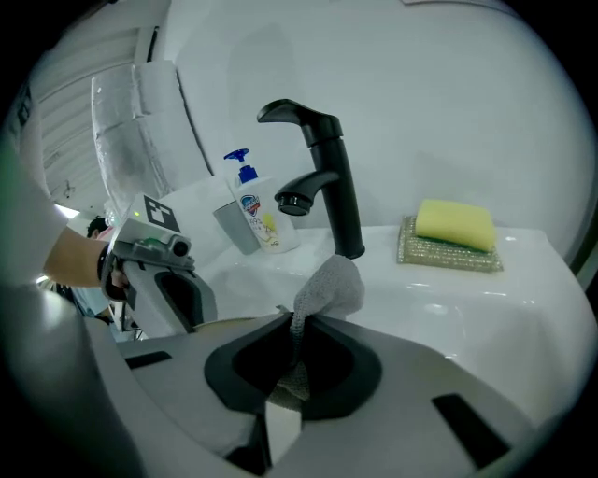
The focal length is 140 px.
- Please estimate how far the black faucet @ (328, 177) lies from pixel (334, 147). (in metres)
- 0.042 m
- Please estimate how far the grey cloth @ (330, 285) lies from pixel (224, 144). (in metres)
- 0.488 m
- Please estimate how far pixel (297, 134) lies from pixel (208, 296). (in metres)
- 0.307 m
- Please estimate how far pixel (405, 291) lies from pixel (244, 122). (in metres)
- 0.463 m
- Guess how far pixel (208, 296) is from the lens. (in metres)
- 0.132 m
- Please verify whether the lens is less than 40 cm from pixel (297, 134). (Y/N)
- Y
